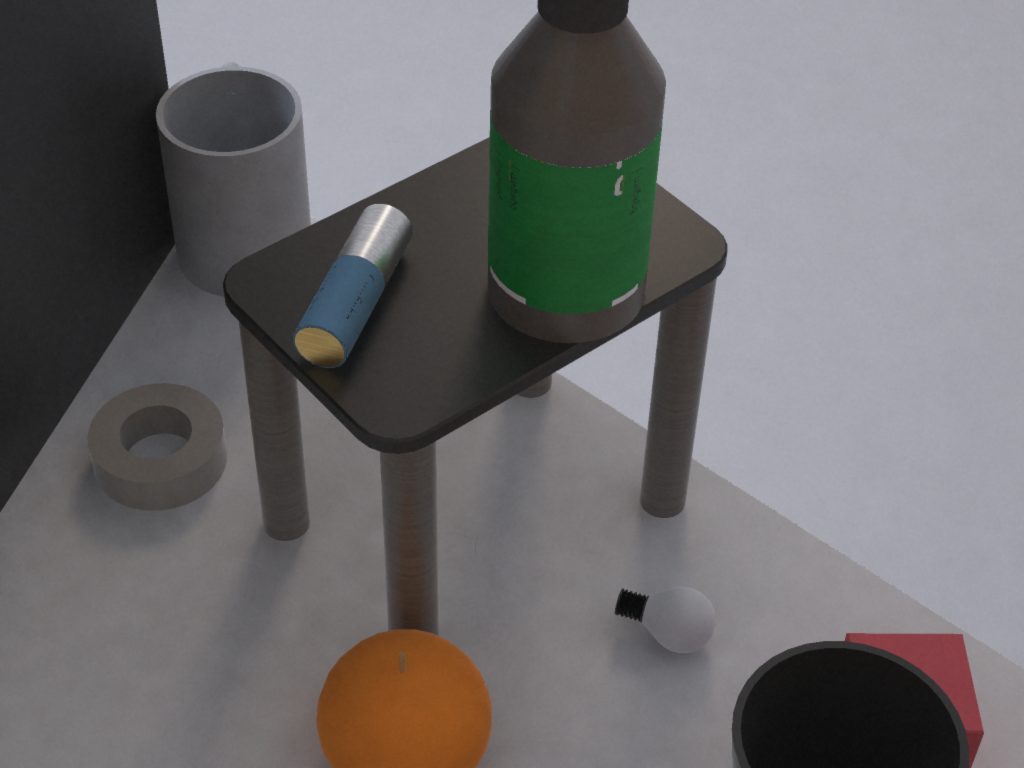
The mug at (235, 185) lies at roughly 33.5 inches from the camera.
Looking through the camera, the surface at (530, 135) is about 24.0 inches away.
Out of the surface at (616, 398) and the bulb at (671, 616), the one further from the camera is the surface at (616, 398).
The camera is separated from the battery at (352, 286) by 26.1 inches.
Relative to the camera, the surface at (425, 764) sits at a depth of 26.4 inches.
